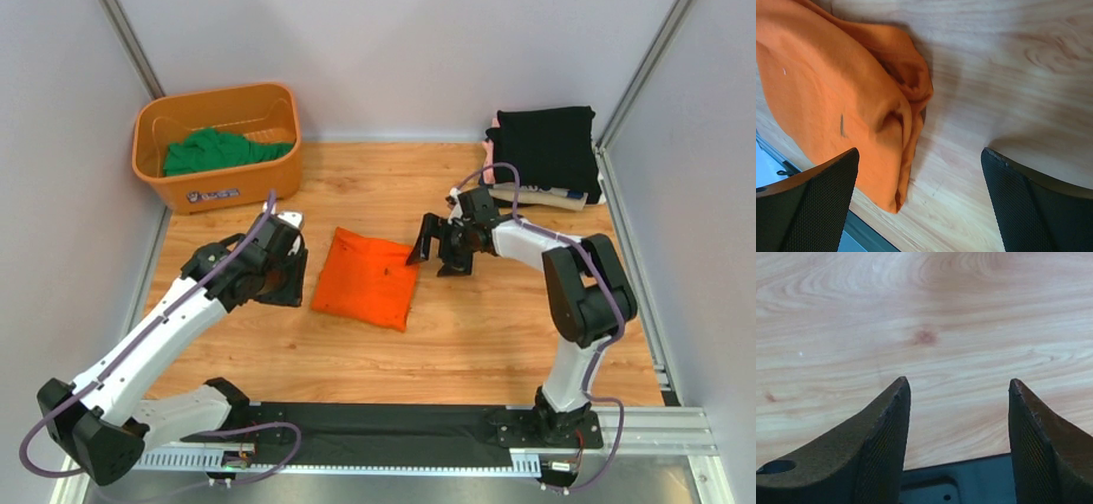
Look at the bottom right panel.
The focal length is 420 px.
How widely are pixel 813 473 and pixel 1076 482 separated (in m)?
0.042

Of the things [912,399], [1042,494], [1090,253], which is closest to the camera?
[1042,494]

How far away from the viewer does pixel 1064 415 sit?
34.0 centimetres

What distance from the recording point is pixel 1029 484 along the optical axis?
0.329ft

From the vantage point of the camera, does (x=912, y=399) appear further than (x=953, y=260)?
Yes

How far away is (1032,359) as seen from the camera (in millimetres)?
319

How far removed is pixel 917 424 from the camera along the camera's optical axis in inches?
13.66

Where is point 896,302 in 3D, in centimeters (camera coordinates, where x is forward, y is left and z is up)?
(30.2, 2.0, 5.5)

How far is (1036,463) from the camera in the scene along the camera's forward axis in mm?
92

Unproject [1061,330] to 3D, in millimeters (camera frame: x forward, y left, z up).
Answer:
(308, -105, 36)

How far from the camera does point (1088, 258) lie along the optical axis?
28.4cm

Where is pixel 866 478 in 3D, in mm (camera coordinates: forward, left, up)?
(82, 11, -19)

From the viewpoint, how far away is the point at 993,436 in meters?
0.351

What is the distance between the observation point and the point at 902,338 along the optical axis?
31.4cm

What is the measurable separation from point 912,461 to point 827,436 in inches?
10.73

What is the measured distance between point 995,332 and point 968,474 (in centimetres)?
13.1

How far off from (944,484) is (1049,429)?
0.283 metres

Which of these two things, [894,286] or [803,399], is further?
[803,399]

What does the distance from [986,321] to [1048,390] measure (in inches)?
3.10

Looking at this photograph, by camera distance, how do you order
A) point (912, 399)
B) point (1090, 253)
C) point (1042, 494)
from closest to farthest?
1. point (1042, 494)
2. point (1090, 253)
3. point (912, 399)

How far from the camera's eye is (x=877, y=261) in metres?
0.289

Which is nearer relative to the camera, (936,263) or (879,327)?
(936,263)

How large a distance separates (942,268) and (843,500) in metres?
0.243
